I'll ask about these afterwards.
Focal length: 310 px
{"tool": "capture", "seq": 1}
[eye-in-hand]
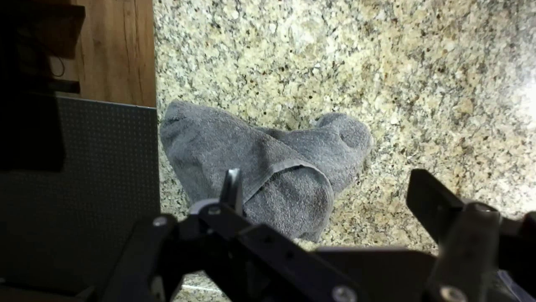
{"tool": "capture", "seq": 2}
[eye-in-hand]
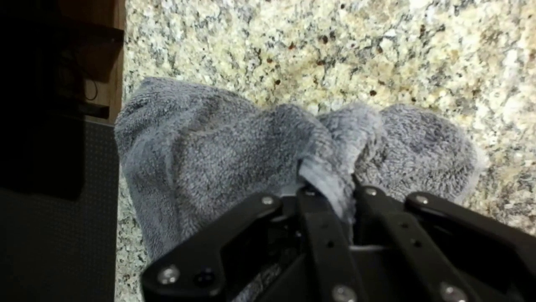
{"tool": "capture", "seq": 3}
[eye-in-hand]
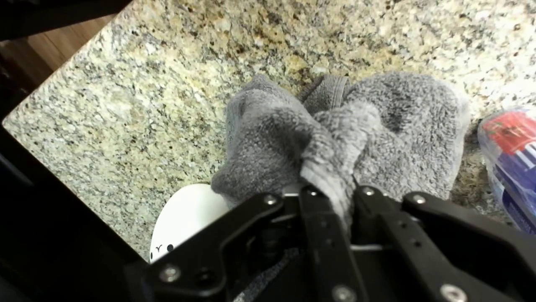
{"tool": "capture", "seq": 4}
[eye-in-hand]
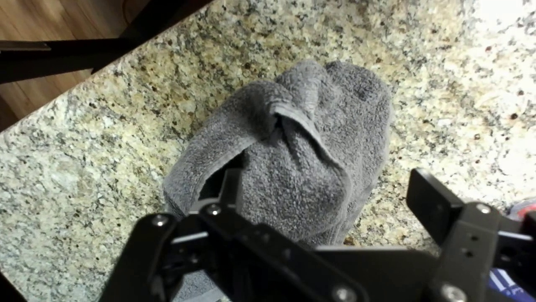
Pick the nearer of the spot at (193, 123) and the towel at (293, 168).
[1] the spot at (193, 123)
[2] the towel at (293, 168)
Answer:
2
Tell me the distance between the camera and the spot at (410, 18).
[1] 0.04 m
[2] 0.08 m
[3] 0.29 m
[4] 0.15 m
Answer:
3
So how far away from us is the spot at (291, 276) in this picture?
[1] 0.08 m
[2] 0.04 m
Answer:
1
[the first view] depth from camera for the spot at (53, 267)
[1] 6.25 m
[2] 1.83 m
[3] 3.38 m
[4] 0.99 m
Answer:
2
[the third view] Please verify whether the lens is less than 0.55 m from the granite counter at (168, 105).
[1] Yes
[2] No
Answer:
1
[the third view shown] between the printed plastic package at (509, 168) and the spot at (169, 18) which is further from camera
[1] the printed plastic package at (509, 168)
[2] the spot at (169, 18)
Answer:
2
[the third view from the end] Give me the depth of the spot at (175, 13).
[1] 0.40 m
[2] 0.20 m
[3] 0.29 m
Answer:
3
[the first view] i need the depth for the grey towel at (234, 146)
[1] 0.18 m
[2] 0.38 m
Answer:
2
